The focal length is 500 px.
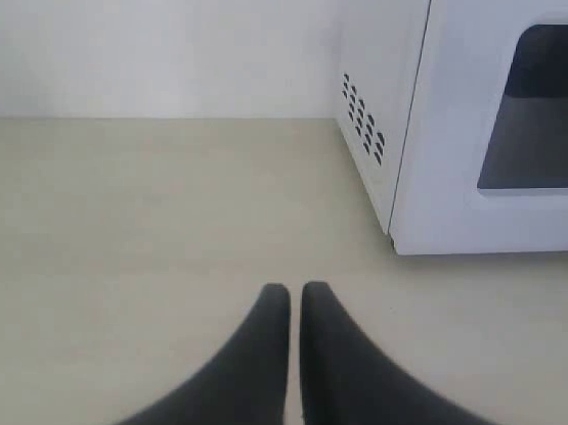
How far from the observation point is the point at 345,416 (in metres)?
0.06

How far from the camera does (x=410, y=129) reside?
0.36 meters

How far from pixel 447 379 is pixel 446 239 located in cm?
11.1

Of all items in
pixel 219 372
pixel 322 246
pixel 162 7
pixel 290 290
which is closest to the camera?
pixel 219 372

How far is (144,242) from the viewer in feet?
1.43

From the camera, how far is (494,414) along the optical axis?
301mm

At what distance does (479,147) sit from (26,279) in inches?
13.68

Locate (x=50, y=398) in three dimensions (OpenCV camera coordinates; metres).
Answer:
(-0.138, 0.110, 0.307)

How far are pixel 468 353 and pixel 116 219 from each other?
31.6 cm

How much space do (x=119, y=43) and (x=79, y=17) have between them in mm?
47

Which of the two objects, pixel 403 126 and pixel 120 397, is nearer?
pixel 120 397

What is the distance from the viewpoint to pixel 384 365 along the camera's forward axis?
8.1 cm

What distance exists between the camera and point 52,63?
0.59 m

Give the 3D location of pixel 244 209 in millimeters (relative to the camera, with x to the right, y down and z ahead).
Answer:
(-38, -2, 480)

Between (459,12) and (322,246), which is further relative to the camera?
(322,246)

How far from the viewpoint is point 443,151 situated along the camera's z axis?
1.125ft

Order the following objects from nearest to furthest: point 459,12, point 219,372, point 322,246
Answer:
1. point 219,372
2. point 459,12
3. point 322,246

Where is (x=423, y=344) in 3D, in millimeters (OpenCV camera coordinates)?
(95, 90, 345)

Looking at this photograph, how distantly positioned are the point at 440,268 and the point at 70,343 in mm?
282

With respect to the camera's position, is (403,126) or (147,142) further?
(147,142)

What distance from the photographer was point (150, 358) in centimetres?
33.2

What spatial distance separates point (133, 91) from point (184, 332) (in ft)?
1.22

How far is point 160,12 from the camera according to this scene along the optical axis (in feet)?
1.84
